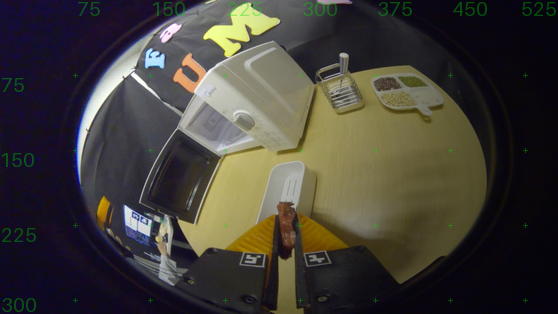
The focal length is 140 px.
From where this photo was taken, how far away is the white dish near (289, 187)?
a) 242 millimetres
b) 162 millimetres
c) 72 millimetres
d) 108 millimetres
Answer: a
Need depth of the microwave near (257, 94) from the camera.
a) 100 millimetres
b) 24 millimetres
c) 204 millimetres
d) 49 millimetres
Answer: c
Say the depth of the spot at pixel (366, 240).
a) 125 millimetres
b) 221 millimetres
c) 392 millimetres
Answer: a
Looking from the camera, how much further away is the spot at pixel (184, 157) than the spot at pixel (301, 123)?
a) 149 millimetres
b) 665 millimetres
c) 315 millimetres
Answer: a
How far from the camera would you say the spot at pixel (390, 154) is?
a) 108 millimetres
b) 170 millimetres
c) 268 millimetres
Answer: b
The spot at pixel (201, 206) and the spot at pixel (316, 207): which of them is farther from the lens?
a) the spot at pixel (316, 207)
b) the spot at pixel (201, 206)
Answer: b
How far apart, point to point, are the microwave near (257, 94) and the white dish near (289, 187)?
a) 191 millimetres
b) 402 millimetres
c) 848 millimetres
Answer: a
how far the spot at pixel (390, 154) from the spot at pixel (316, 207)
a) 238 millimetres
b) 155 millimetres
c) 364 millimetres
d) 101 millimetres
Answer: b
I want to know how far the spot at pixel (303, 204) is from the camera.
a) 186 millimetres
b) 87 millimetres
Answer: a
